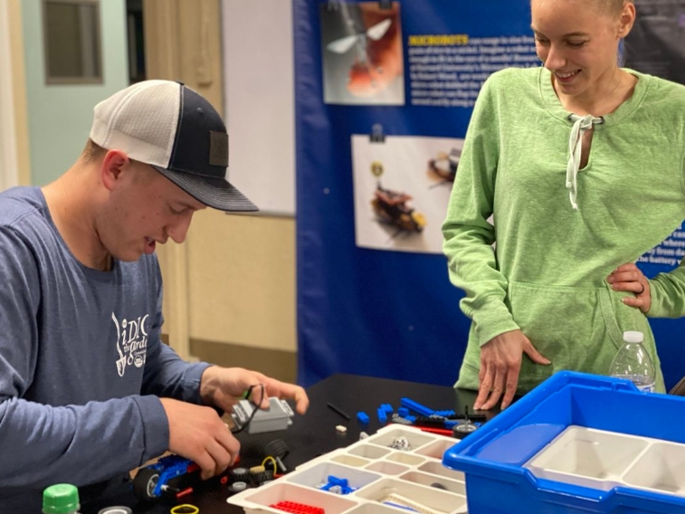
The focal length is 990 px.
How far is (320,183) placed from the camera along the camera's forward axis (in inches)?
142

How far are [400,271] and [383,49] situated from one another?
775 mm

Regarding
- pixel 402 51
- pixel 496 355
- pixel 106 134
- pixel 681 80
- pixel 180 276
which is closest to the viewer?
pixel 106 134

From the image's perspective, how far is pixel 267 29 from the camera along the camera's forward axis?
3.83 m

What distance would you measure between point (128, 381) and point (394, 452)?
18.4 inches

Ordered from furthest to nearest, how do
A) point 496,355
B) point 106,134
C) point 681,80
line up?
point 681,80 > point 496,355 > point 106,134

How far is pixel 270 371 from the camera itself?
4.10m

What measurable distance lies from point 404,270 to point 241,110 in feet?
3.27

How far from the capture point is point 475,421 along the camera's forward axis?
1813 mm

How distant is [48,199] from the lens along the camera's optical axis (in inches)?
61.3

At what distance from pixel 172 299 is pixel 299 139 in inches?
41.9

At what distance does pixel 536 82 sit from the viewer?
6.94ft

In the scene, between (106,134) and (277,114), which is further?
(277,114)

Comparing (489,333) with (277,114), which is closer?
(489,333)

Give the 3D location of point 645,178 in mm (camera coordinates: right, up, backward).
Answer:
(606, 157, -1970)

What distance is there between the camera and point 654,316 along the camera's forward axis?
207 cm

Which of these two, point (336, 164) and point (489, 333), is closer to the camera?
point (489, 333)

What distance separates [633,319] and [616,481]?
32.4 inches

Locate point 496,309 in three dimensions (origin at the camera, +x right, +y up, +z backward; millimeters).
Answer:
(316, -107, -2028)

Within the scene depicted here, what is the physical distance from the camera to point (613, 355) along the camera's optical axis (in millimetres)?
2054

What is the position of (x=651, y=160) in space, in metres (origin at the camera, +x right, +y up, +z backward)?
(0.62, 0.19, -1.97)

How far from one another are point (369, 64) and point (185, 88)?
1958mm

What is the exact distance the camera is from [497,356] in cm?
200
